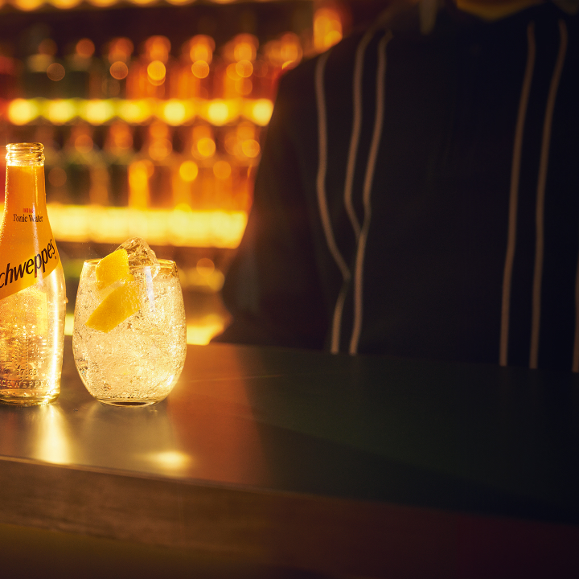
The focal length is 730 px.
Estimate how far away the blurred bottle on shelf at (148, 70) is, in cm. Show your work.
Opposite edges: (153, 35), (146, 97)
Physical span ≈ 25.1 cm
Apparent span = √((153 − 146)² + (97 − 35)²) = 62 px
Depth = focal length × physical span ÷ apparent span = 730 × 25.1 ÷ 62 = 295.5 cm
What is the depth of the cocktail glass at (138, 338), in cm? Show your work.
Opposite edges: (133, 262), (132, 405)
Physical span ≈ 11.8 cm
Apparent span = √((133 − 132)² + (405 − 262)²) = 143 px
Depth = focal length × physical span ÷ apparent span = 730 × 11.8 ÷ 143 = 60.2 cm
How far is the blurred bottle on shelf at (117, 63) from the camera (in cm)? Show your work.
Opposite edges: (121, 37), (115, 97)
Physical span ≈ 24.7 cm
Apparent span = √((121 − 115)² + (97 − 37)²) = 60 px
Depth = focal length × physical span ÷ apparent span = 730 × 24.7 ÷ 60 = 300.5 cm
